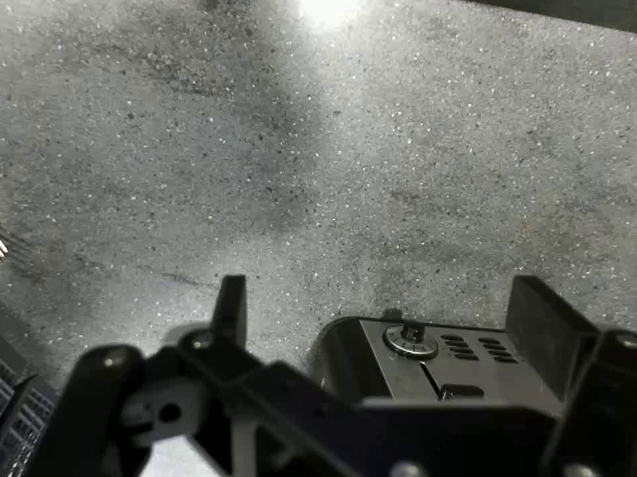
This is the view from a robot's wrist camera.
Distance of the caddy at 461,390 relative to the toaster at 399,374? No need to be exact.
Approximately 0.06m.
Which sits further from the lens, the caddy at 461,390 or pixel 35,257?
Pixel 35,257.
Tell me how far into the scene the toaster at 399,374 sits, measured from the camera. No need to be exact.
Approximately 0.41m.
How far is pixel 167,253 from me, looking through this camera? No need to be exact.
Approximately 0.45m.
